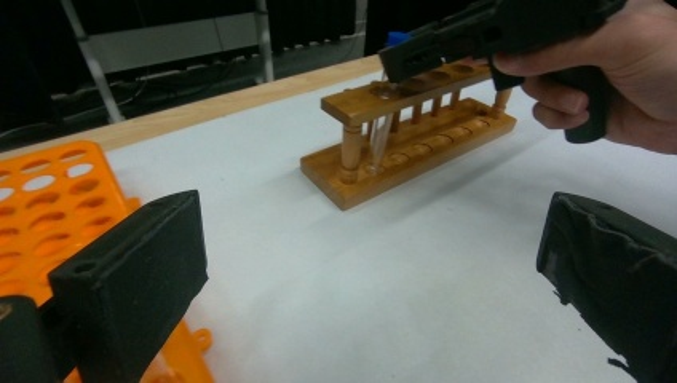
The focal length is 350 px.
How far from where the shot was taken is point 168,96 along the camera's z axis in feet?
5.98

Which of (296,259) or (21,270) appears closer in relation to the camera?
(21,270)

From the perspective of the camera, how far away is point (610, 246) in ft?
0.22

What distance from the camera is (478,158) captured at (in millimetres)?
347

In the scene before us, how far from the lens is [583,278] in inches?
2.94

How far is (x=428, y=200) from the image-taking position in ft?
0.97

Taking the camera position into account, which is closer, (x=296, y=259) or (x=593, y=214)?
(x=593, y=214)

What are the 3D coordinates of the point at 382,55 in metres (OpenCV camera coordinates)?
(0.030, -0.093, 0.234)

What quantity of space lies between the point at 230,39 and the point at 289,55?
711mm

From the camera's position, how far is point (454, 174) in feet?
1.07

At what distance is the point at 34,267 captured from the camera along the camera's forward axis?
175 millimetres

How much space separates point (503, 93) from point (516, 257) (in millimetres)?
196

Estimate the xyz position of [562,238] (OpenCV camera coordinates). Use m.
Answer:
(0.052, 0.011, 0.080)

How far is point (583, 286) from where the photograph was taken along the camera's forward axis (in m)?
0.07

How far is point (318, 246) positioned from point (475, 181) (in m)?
0.16

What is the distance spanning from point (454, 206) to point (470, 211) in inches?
0.52

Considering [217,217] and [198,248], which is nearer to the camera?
[198,248]

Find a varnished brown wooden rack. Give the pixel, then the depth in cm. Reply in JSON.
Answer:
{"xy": [411, 136], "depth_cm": 34.8}
